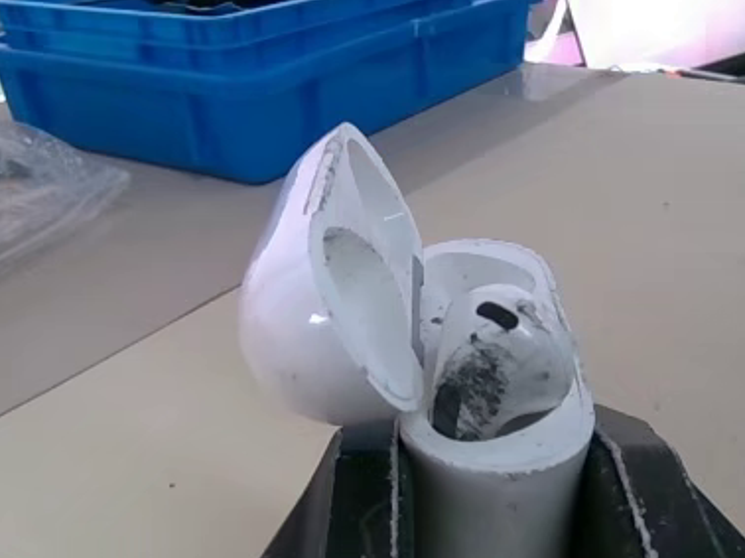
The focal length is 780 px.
Input: Nudge the lid @ (332, 288) a little rightward in the picture: are the earbud @ (507, 349) and the lid @ (332, 288) then closer together or further apart?
Output: Closer together
Input: Which arrow key, right or left, moves a cursor on this image from the earbud @ (507, 349) toward the lid @ (332, 288)?
Output: Left
